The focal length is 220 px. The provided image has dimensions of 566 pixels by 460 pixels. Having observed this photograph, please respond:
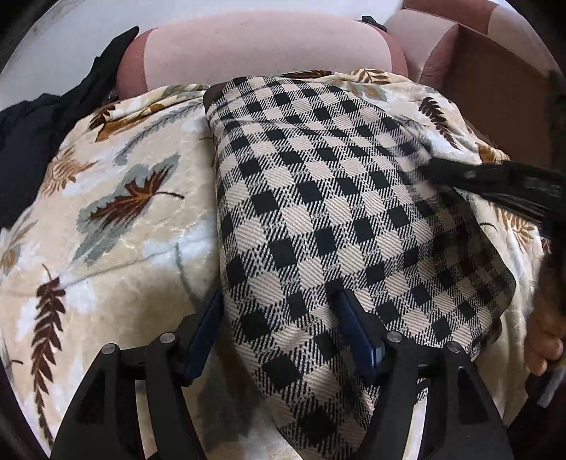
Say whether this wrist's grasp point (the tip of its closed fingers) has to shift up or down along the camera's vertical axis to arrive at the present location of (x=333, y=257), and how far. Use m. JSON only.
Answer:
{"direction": "up", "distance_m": 0.025}

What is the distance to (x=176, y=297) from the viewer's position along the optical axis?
13.9 cm

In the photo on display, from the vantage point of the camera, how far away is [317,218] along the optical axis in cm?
11.2

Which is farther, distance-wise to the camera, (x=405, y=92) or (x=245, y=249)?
(x=405, y=92)

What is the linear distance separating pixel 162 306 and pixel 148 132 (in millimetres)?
293

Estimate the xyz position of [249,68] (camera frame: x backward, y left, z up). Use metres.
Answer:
(-0.376, 0.072, 0.375)

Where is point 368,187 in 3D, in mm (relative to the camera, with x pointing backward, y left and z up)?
(-126, -54, 31)

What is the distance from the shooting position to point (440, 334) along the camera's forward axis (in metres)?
0.100

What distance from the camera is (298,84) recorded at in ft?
0.585

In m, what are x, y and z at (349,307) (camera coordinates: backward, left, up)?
(-0.091, -0.030, -0.031)

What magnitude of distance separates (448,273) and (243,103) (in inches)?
8.72

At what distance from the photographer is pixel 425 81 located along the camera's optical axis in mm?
455

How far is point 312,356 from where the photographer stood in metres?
0.084

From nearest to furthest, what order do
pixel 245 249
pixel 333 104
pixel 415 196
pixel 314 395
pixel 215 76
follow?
pixel 314 395 → pixel 245 249 → pixel 415 196 → pixel 333 104 → pixel 215 76

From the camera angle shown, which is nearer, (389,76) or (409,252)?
(409,252)

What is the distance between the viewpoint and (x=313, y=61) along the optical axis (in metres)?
0.387

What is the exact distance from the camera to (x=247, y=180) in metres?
0.120

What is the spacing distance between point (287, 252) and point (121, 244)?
151mm

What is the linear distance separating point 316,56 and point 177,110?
34.0 centimetres

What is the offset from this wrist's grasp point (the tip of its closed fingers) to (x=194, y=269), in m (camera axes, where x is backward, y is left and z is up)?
(-0.022, 0.065, 0.011)

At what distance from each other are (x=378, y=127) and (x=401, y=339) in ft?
0.560

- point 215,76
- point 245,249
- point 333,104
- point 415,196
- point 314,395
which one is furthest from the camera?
point 215,76

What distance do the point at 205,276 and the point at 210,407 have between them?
0.093 m

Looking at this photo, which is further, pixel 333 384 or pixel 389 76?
pixel 389 76

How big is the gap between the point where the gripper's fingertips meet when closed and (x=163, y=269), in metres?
0.093

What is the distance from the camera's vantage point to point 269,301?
96mm

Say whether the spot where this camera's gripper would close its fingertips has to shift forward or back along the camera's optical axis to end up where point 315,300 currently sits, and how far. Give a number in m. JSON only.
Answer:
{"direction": "back", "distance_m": 0.031}
